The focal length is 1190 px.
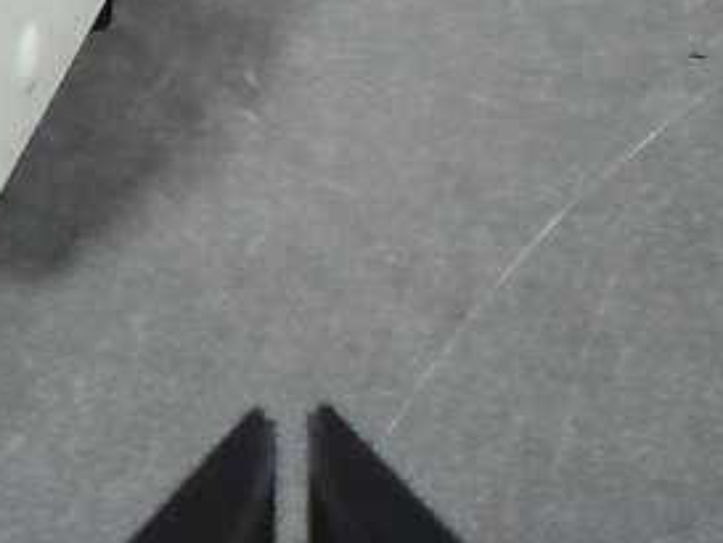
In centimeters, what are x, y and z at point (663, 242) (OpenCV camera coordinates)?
(8.6, -0.9, 35.0)

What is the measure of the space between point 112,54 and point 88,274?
0.399 feet

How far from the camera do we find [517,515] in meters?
0.269

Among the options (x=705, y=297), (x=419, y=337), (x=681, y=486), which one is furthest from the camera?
(x=705, y=297)

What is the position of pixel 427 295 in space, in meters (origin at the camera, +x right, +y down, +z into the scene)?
(0.018, 0.006, 0.324)

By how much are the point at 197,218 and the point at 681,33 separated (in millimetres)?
217

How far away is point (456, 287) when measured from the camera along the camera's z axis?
0.327m

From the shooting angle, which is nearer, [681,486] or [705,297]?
[681,486]

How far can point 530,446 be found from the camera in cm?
28.5

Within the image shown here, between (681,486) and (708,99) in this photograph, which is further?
(708,99)

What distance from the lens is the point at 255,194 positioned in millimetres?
355

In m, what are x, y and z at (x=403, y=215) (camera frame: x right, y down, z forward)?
(0.012, -0.016, 0.352)

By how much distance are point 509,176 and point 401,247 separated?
53mm

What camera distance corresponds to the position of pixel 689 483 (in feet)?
0.918

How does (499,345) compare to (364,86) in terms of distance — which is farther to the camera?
(364,86)

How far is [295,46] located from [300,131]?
58 mm

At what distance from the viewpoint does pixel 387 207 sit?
0.354m

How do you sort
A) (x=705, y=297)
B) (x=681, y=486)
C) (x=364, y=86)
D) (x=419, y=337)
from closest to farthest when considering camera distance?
(x=681, y=486) → (x=419, y=337) → (x=705, y=297) → (x=364, y=86)

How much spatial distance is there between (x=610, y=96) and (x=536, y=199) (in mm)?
72

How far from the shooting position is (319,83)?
0.408 metres

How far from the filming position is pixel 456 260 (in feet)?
1.104

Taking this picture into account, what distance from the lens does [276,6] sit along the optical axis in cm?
45.2

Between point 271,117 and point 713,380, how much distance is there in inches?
6.36
